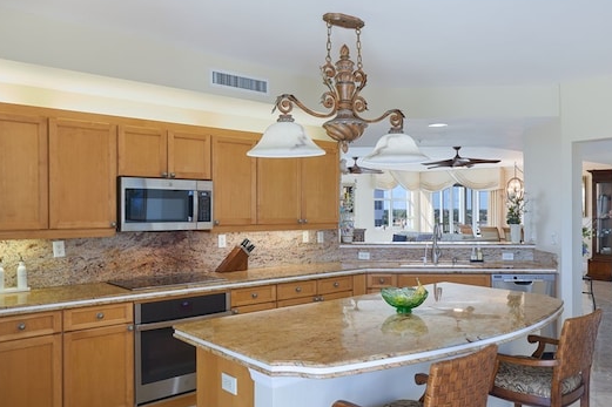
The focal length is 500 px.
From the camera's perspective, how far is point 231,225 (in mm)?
4418

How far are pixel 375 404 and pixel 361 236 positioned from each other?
453 cm

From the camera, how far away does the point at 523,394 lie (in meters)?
2.37

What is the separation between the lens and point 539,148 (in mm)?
5234

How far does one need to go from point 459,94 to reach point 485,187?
365 inches

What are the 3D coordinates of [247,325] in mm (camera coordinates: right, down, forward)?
(-275, 576, 2367)

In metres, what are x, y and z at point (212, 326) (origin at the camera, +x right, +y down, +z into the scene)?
(-0.43, 0.57, 2.34)

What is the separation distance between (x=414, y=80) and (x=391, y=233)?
959 centimetres

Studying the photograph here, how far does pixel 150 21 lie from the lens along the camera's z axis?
129 inches

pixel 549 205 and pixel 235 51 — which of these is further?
pixel 549 205

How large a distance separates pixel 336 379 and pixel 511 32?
2623 mm

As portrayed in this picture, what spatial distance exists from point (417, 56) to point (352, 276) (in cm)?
208

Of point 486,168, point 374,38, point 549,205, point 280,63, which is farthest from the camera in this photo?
point 486,168

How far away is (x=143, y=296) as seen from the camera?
350 cm

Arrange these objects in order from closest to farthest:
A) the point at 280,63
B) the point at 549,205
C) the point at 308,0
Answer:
the point at 308,0, the point at 280,63, the point at 549,205

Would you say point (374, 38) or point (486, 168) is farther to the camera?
point (486, 168)

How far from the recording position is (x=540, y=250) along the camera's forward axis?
5.14 metres

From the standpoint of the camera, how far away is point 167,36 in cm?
356

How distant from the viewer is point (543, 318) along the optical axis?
8.14ft

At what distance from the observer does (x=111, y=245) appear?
4.02 meters

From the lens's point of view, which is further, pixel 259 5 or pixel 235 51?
pixel 235 51

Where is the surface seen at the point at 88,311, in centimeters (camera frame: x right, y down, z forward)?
(-140, 70, 329)

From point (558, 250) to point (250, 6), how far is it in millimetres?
3740
